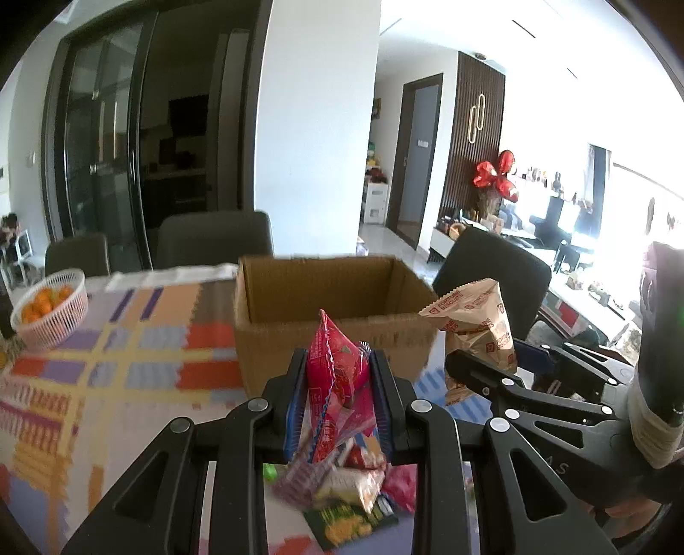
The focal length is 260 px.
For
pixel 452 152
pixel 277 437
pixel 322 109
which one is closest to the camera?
pixel 277 437

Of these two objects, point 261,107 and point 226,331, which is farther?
point 261,107

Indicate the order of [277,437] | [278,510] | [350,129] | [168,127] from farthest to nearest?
[168,127] → [350,129] → [278,510] → [277,437]

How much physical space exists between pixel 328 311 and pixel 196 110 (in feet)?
11.282

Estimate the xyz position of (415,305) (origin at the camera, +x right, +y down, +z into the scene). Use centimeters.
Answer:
(10.5, 2.1, 35.0)

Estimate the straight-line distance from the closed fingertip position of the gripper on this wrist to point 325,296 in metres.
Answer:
0.272

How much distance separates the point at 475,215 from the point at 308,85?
210.4 cm

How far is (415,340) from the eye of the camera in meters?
0.287

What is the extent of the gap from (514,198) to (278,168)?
2.235 meters

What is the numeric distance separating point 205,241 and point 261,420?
76.4cm

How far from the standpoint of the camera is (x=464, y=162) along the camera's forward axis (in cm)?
217.4

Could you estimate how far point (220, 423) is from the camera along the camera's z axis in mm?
73

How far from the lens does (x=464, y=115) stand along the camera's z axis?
190.1cm

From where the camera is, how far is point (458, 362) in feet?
0.471

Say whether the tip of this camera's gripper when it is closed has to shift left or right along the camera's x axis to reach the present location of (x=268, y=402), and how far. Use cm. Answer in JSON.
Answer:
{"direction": "left", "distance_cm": 2.3}

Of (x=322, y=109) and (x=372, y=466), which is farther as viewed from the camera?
(x=322, y=109)

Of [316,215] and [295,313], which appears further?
[316,215]

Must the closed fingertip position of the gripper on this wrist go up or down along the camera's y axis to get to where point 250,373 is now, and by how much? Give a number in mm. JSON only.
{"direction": "down", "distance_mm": 54}

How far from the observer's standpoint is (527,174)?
2.299m

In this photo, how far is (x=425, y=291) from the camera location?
0.325 m

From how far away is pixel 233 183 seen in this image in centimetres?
133.4

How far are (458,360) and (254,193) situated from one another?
134.5cm

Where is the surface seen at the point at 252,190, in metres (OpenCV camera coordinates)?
(-0.451, -0.521, 1.247)

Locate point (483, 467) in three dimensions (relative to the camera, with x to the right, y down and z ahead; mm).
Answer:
(44, 54, 58)

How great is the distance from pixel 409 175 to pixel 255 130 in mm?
2752

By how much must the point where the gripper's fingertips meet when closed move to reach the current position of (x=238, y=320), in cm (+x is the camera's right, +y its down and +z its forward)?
(-9.9, -0.5, 11.6)

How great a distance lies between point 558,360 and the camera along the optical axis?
0.415 ft
